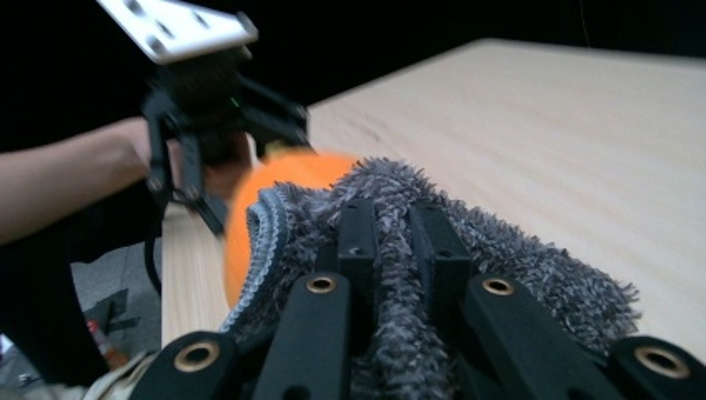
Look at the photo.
the cloth at <400, 250> depth value (cm): 9
farthest of point <676, 319> and point <117, 370>: point <117, 370>
nearer to lens (point <625, 182> / point <188, 42>): point <188, 42>
